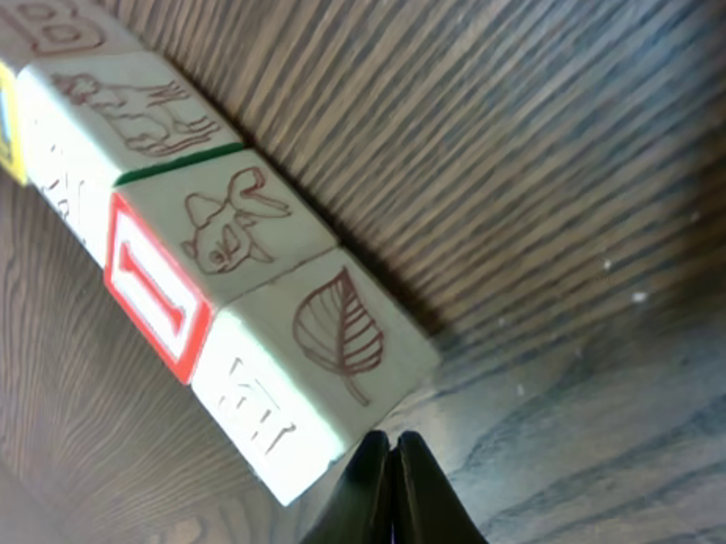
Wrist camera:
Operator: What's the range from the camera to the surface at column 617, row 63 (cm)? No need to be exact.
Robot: The camera is 7 cm from the surface at column 617, row 63.
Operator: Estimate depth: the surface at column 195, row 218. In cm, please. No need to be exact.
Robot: Its depth is about 10 cm.
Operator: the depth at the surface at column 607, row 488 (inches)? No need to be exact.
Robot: 4 in or so.
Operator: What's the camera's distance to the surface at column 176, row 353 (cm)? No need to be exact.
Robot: Looks like 11 cm.
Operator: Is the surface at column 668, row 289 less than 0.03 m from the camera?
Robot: Nope
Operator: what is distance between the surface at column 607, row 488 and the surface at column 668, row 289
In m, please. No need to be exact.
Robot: That's roughly 0.05 m.
